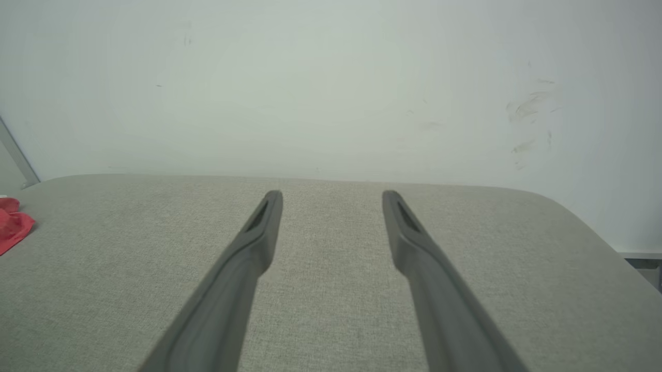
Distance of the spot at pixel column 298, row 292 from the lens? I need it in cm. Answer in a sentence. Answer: From the lens, the spot at pixel column 298, row 292 is about 26.0 centimeters away.
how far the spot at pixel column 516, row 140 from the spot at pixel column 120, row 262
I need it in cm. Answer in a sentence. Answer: The real-world distance between the spot at pixel column 516, row 140 and the spot at pixel column 120, row 262 is approximately 74.6 centimeters.
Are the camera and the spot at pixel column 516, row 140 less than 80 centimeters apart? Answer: yep
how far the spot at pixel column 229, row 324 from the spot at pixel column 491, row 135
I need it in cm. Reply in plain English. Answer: Straight-line distance, the spot at pixel column 229, row 324 to the spot at pixel column 491, row 135: 64.6 centimeters.
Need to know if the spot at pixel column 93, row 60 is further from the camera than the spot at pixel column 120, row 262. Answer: yep
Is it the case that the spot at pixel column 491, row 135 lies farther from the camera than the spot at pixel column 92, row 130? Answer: nope
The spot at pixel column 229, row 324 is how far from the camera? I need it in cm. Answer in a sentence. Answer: The image puts the spot at pixel column 229, row 324 at a depth of 6.1 centimeters.
